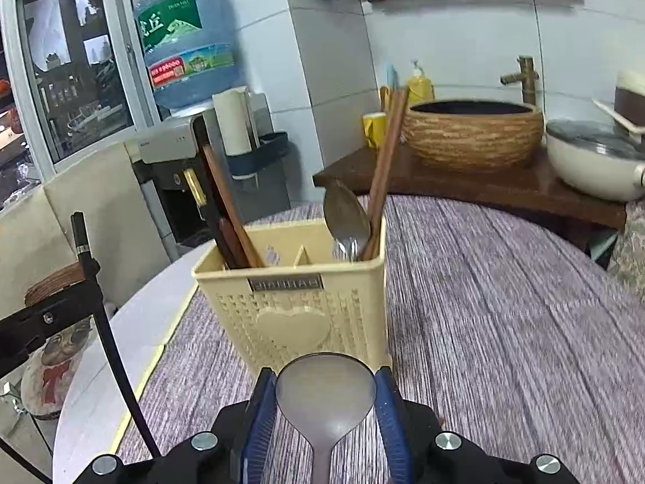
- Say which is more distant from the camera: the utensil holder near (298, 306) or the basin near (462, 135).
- the basin
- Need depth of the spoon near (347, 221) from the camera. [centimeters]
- 25 centimeters
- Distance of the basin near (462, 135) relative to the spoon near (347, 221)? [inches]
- 21 inches
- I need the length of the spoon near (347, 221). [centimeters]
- 5 centimeters
